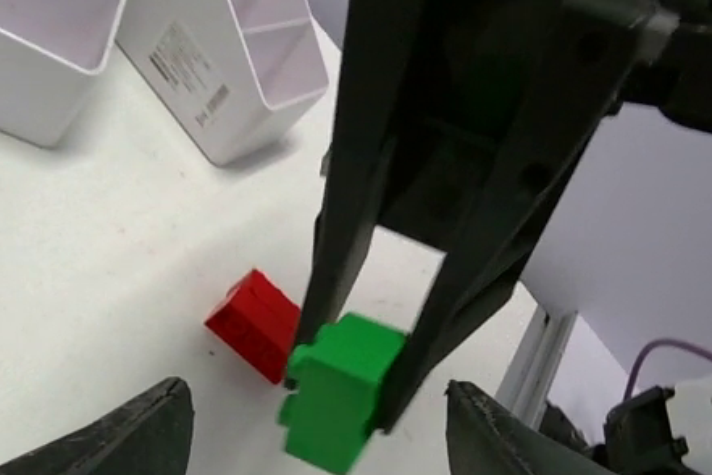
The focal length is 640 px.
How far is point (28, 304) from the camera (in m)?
0.34
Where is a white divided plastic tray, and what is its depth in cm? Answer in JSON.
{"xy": [8, 13], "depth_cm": 35.6}
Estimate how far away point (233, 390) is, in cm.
40.2
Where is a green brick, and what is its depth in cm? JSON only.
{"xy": [339, 372], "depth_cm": 15.7}
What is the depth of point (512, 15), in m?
0.16
